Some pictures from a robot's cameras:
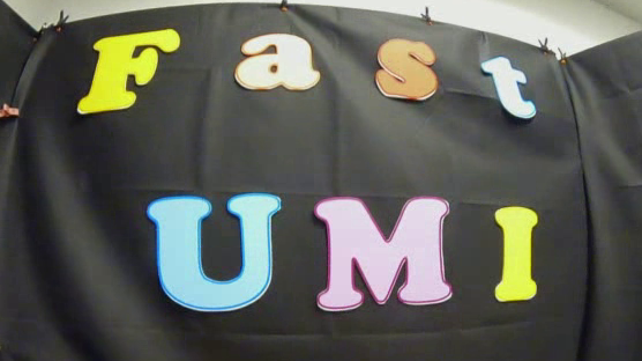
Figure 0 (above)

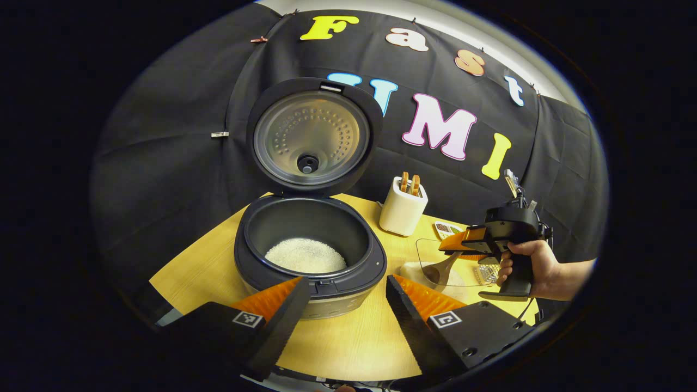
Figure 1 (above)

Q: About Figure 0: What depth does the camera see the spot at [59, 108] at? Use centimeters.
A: I'd say 90.2 cm.
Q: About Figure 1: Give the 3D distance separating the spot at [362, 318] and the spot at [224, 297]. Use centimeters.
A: It comes to 26.5 cm.
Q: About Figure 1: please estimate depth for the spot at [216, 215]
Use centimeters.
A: Roughly 75.6 cm.
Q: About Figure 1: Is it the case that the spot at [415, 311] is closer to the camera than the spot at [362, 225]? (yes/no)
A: Yes.
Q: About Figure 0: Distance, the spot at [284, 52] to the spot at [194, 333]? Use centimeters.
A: Roughly 92.9 cm.
